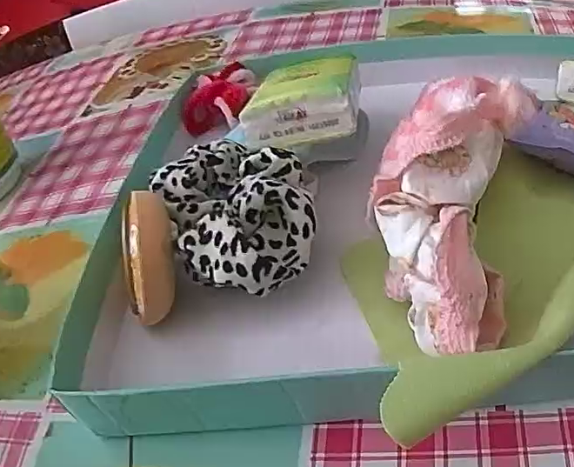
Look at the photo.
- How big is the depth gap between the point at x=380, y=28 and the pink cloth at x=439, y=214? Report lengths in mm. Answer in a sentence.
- With the pink cloth at x=439, y=214 set to zero depth, the point at x=380, y=28 sits at 234 mm.
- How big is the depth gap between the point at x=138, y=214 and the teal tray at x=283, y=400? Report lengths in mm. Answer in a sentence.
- With the teal tray at x=283, y=400 set to zero depth, the point at x=138, y=214 sits at 38 mm.
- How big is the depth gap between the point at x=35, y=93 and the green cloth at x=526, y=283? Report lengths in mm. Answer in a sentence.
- With the green cloth at x=526, y=283 set to zero depth, the point at x=35, y=93 sits at 338 mm.
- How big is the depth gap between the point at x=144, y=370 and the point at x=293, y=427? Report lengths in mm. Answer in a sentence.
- With the point at x=293, y=427 set to zero depth, the point at x=144, y=370 sits at 33 mm.
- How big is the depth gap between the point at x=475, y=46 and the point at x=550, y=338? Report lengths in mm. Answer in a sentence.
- With the point at x=550, y=338 set to zero depth, the point at x=475, y=46 sits at 169 mm.
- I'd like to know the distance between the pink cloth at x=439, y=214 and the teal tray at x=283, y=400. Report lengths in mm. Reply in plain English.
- Straight-line distance, the pink cloth at x=439, y=214 to the teal tray at x=283, y=400: 75 mm.
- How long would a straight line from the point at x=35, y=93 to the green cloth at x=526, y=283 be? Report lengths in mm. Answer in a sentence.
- The real-world distance between the point at x=35, y=93 and the green cloth at x=526, y=283 is approximately 506 mm.
